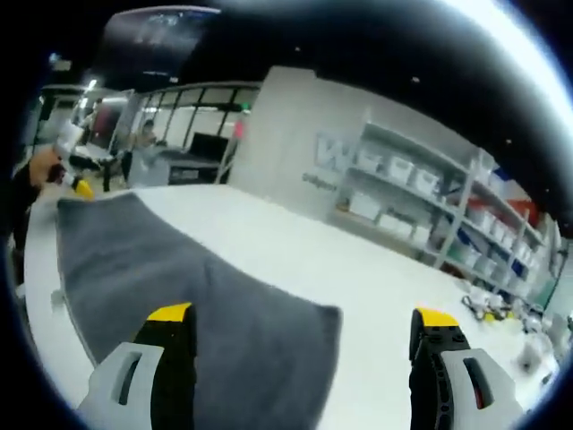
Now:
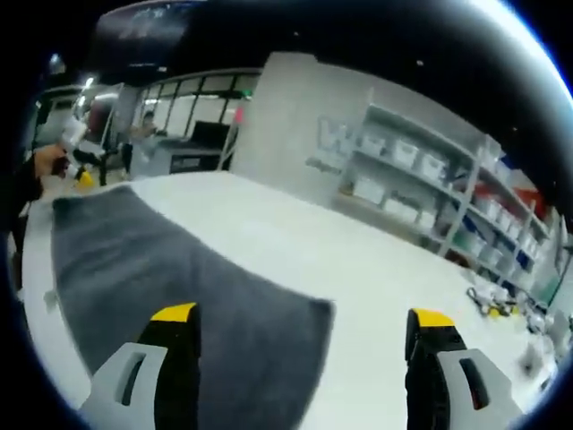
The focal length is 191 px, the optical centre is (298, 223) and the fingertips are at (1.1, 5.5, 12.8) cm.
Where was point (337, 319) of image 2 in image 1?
[345, 325]
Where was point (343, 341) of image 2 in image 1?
[351, 345]
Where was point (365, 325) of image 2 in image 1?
[370, 330]
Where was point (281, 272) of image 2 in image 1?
[287, 281]
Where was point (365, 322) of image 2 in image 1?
[370, 327]
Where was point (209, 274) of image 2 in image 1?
[217, 280]
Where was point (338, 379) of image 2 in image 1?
[349, 383]
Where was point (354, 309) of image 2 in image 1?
[358, 318]
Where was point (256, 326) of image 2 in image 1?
[268, 329]
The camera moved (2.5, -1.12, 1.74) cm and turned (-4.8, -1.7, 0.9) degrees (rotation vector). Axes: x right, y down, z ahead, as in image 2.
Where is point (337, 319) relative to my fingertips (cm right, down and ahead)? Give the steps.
Same point in image 1: (345, 325)
Lens distortion: too large to triangulate
Estimated depth ≈ 29.9 cm
Right of the camera ≈ 6.9 cm
Down from the camera ≈ 16.8 cm
From the fingertips = (right, down, depth) - fingertips = (6.9, 16.8, 29.9) - (1.1, 5.5, 12.8) = (5.8, 11.3, 17.1) cm
Is that point where the fingertips would close? no
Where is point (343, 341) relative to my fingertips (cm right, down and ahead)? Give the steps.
Same point in image 1: (351, 345)
Lens distortion: too large to triangulate
Estimated depth ≈ 25.3 cm
Right of the camera ≈ 7.1 cm
Down from the camera ≈ 18.7 cm
From the fingertips = (right, down, depth) - fingertips = (7.1, 18.7, 25.3) - (1.1, 5.5, 12.8) = (6.0, 13.2, 12.5) cm
Is that point where the fingertips would close? no
